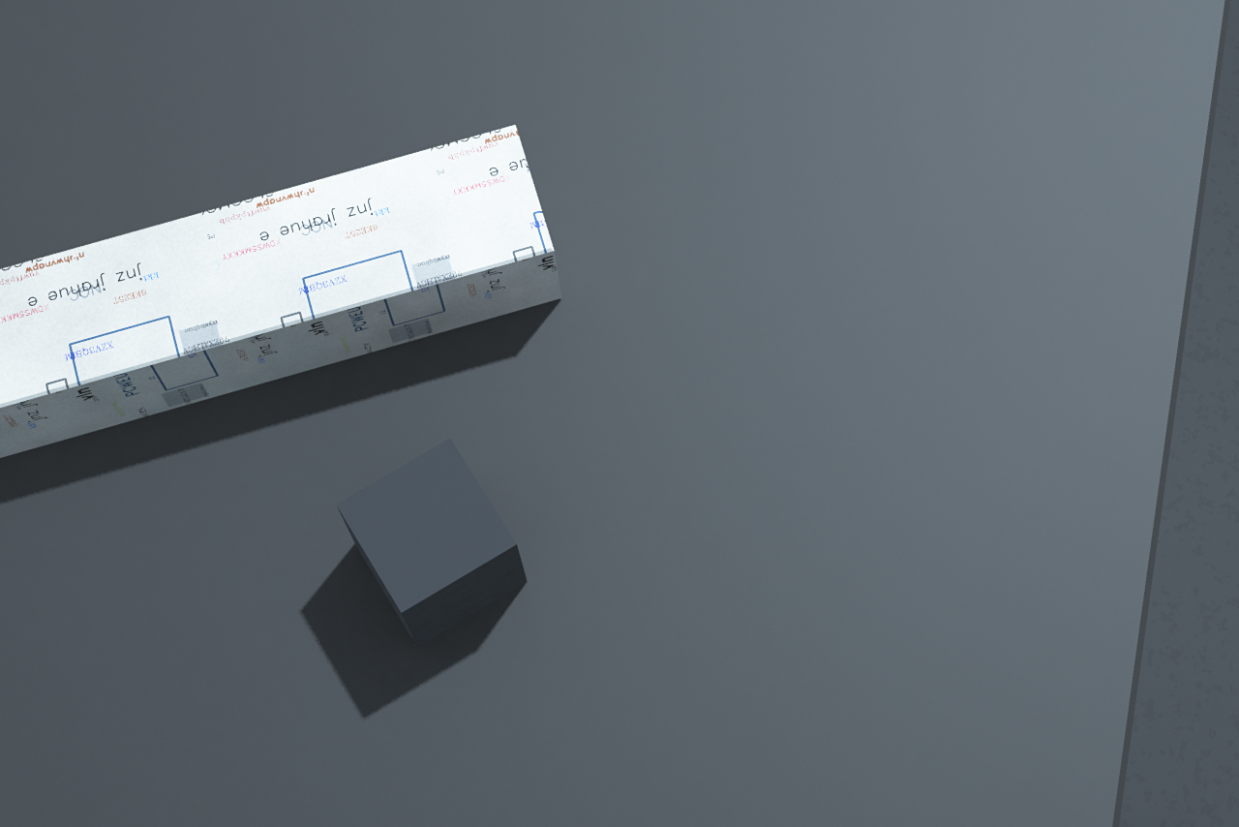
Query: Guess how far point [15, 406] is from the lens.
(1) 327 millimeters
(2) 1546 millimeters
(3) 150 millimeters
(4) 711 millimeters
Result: (4)
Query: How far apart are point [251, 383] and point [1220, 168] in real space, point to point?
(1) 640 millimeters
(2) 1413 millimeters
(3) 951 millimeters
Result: (3)
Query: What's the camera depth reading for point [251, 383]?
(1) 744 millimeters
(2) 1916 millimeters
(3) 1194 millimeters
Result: (1)
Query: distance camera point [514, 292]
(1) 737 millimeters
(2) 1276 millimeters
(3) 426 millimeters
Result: (1)
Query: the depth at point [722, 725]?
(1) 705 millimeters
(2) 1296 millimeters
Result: (1)
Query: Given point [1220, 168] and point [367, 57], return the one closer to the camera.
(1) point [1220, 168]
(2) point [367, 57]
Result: (2)
